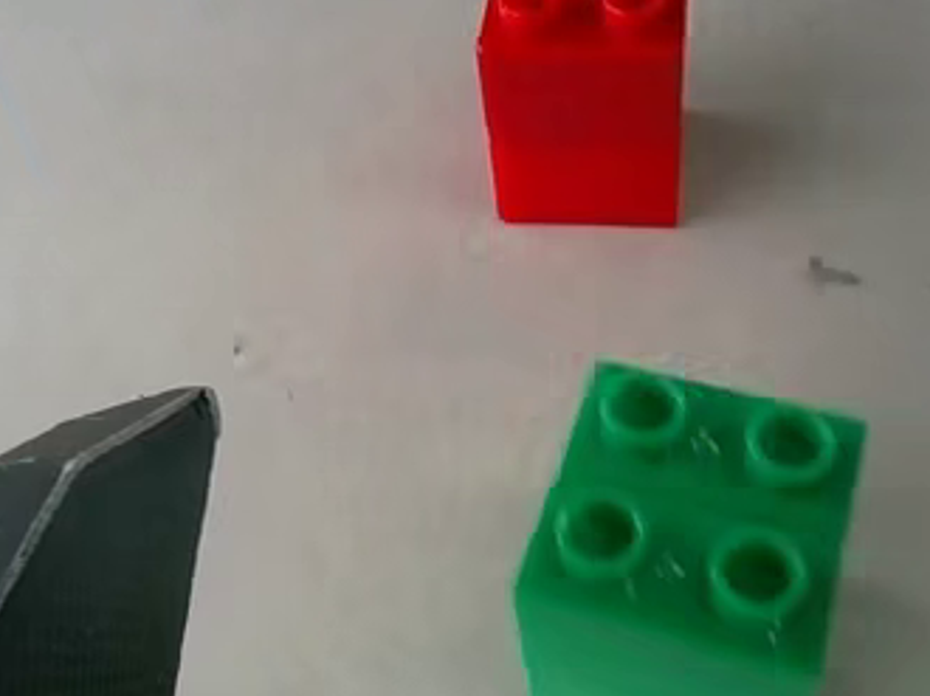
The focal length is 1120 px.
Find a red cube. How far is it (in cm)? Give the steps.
Position in the image: (590, 71)
Edges: (479, 68), (682, 74)
Size in pixels = sqrt((682 - 479)**2 + (74 - 68)**2) = 203 px
Physical size ~ 3.0 cm
Depth = focal length * physical size / size in pixels = 1120 * 3.0 / 203 = 16.6 cm
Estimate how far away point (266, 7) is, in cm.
23.1
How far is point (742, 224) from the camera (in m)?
0.18
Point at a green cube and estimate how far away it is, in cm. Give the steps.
Position in the image: (689, 573)
Edges: (535, 536), (833, 610)
Size in pixels = sqrt((833 - 535)**2 + (610 - 536)**2) = 307 px
Physical size ~ 3.1 cm
Depth = focal length * physical size / size in pixels = 1120 * 3.1 / 307 = 11.3 cm
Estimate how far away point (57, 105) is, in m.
0.22
